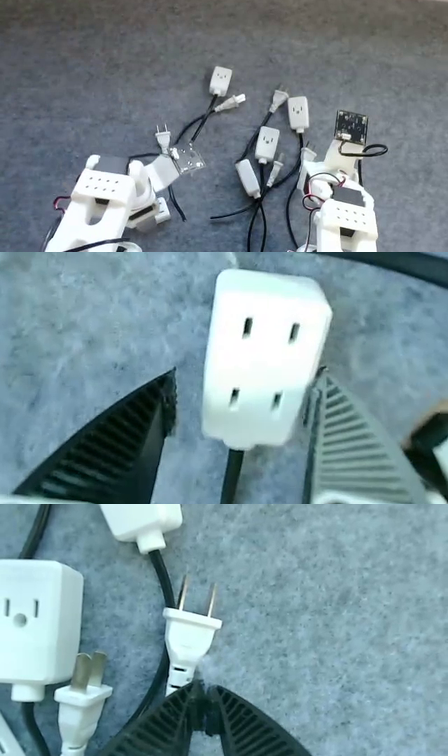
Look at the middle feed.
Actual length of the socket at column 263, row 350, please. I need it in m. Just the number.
0.053
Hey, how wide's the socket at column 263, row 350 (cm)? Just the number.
3.0
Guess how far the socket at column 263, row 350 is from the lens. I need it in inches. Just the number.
4.3
